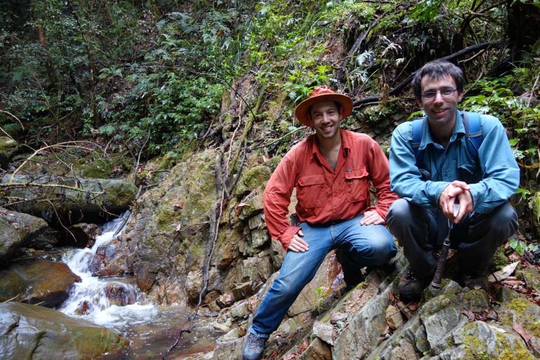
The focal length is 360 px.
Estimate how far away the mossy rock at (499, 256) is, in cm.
267.0
